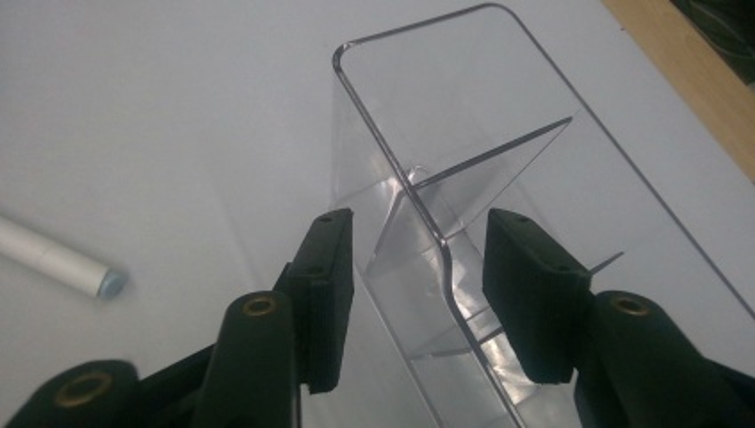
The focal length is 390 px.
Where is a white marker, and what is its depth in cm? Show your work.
Location: (27, 246)
Edges: (50, 277), (64, 246)
Span in the image = sqrt((64 - 50)^2 + (277 - 246)^2) = 34 px
Actual span ≈ 1.3 cm
Depth = focal length * actual span / span in the image = 390 * 1.3 / 34 = 14.9 cm
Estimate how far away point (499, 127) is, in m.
0.24
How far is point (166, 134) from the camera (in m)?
0.20
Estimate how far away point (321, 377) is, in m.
0.07
